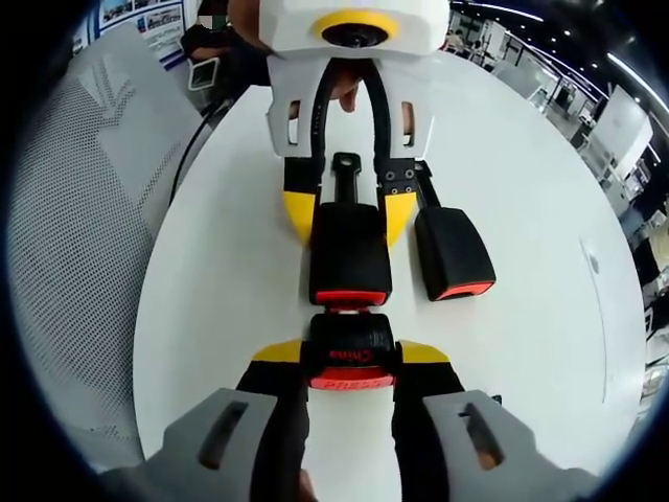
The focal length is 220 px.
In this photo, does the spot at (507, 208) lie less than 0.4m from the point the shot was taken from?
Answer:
Yes.
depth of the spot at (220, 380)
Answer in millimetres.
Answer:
The camera is 117mm from the spot at (220, 380).
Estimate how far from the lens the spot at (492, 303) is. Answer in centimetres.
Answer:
16cm from the camera.
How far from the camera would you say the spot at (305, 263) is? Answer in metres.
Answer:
It's 0.17m away.
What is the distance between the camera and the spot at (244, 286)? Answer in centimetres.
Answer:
About 15cm from the camera.
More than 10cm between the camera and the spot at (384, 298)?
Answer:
Yes.
